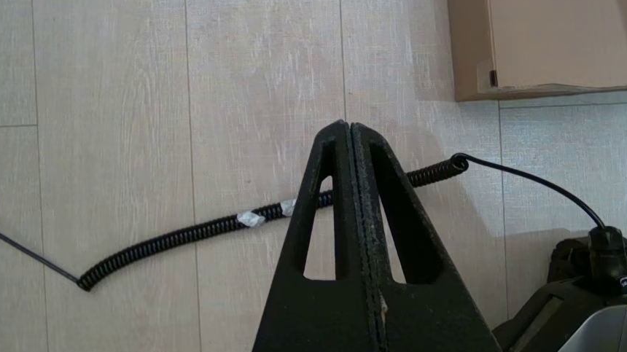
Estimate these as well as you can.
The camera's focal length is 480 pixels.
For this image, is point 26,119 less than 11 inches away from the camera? Nope.
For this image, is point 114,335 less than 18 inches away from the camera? Nope.
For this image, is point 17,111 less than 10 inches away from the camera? Nope.
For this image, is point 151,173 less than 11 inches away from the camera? Nope.
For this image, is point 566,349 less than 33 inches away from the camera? Yep.
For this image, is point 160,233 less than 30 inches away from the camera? Yep.
